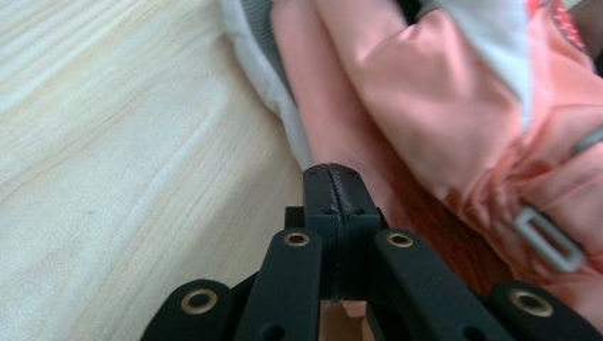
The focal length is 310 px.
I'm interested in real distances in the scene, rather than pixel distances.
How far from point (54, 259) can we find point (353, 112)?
118mm

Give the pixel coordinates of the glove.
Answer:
[441, 107]

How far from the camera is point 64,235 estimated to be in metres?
0.11

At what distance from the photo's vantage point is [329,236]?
3.13 inches

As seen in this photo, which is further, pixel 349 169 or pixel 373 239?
pixel 349 169

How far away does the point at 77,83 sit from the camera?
13.0 centimetres

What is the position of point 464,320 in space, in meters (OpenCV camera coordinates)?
(0.026, 0.024, 0.050)

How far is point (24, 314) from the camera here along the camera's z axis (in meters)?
0.10

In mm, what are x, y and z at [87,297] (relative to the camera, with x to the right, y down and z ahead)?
(-72, 43, 103)

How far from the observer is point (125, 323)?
10.4 centimetres

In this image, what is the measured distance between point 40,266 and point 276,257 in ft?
0.30

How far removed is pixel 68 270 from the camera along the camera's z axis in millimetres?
105

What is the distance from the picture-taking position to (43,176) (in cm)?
11.3

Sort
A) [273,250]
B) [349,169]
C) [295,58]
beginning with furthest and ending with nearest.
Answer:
[295,58] → [349,169] → [273,250]

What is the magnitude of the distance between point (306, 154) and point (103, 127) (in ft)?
0.28

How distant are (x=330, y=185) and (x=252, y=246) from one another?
0.05 m

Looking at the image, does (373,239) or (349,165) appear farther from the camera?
(349,165)

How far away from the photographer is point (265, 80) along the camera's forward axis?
13.7 cm
